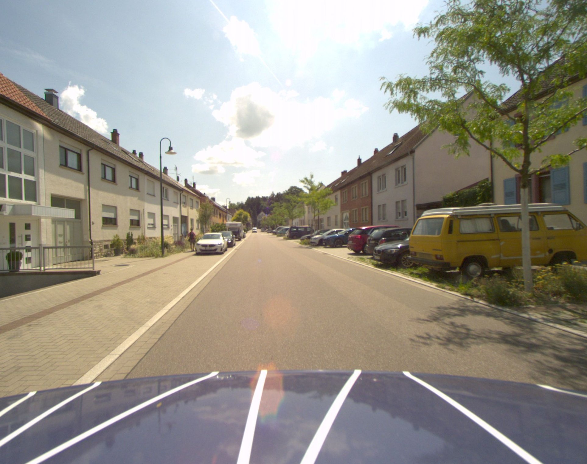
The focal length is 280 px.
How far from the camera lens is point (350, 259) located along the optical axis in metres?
14.7

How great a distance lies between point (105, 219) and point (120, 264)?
5.34 meters

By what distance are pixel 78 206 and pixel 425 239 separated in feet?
56.3

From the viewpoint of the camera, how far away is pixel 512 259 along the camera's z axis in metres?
8.13

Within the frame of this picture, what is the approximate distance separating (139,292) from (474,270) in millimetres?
9129

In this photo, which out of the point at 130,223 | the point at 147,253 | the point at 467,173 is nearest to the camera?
the point at 147,253

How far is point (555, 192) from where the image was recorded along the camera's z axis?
41.5 ft

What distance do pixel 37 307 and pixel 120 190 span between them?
49.3 ft

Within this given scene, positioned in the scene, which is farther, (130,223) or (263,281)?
(130,223)

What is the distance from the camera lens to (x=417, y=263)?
9.03m

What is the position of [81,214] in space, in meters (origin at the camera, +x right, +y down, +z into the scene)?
(-12.05, -0.97, 14.47)

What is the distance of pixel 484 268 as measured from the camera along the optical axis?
8081mm

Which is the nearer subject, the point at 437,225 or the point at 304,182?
the point at 437,225

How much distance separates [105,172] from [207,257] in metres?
8.84

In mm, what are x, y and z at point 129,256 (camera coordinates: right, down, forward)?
(-10263, 1502, 16240)

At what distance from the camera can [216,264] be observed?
1312 cm

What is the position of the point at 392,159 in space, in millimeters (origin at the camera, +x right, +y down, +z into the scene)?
(8561, -6408, 25586)

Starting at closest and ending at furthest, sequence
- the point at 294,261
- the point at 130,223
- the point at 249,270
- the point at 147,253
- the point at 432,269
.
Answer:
the point at 432,269 < the point at 249,270 < the point at 294,261 < the point at 147,253 < the point at 130,223

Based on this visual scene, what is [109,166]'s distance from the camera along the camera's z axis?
56.5 feet

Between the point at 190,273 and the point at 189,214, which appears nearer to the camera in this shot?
the point at 190,273

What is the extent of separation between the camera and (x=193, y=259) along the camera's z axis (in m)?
15.1

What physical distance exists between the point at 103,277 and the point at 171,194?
69.1 ft

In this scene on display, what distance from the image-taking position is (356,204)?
35.2 m
